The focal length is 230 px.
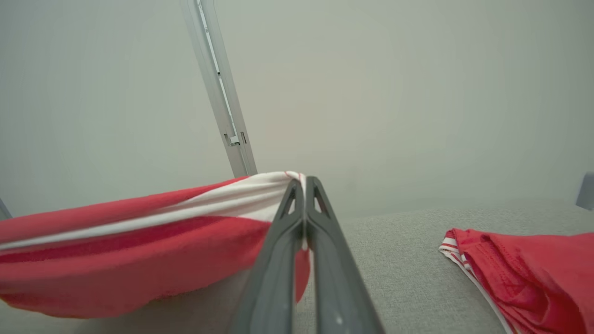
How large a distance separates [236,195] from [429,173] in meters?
0.639

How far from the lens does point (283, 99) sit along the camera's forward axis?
0.596 m

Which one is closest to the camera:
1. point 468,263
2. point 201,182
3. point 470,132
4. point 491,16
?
point 468,263

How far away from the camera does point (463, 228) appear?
0.320 meters

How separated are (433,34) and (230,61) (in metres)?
0.484

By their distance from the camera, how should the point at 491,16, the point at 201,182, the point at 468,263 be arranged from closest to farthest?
the point at 468,263 → the point at 491,16 → the point at 201,182

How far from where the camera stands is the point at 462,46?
50.9 cm

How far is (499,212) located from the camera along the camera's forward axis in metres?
0.343

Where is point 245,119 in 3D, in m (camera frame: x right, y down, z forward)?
(-0.141, -0.130, 0.627)

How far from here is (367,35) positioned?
52.3cm

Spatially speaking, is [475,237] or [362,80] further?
[362,80]

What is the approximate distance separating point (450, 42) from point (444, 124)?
0.618ft

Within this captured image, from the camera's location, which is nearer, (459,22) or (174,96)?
(459,22)

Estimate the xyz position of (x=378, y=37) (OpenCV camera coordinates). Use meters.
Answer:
(0.186, -0.300, 0.522)

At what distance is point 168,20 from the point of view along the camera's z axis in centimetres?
55.5

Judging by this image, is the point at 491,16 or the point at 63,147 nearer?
the point at 491,16

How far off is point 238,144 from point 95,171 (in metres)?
0.518

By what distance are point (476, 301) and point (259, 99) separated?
0.564 meters

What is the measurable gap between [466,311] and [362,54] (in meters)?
0.520

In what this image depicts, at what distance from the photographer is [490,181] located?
24.03 inches

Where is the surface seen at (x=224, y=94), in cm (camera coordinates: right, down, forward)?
(-19.5, -19.5, 60.9)

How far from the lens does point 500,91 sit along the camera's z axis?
1.747 feet

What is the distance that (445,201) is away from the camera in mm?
642
